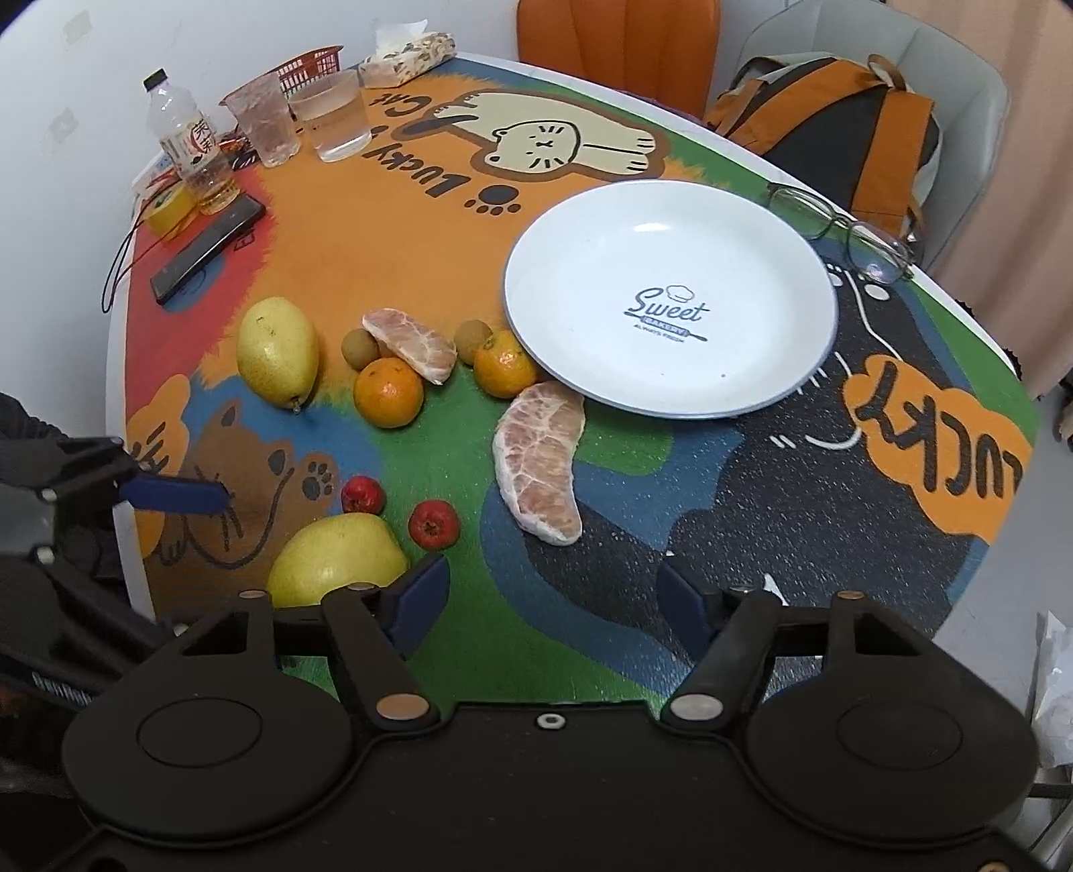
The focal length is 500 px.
**A list of the two items meant to run from right to left was accidentally written left to right. Which item heads that mistaken list, the peeled pomelo segment or the phone?**
The phone

**Would the peeled pomelo segment need a longer hook than the tissue pack to pull it in to the camera?**
No

**If the arms must not cross, with one working from the image's left and the other from its right, which object goes to the left arm, the phone or the peeled pomelo segment?**
The phone

**First claim: the peeled pomelo segment is closer to the camera than the tissue pack. Second claim: the tissue pack is closer to the camera than the peeled pomelo segment. Which should be accepted, the first claim or the second claim?**
The first claim

**When a scanner sweeps this picture from top to bottom, does it reach the peeled pomelo segment earlier than the tissue pack?**
No

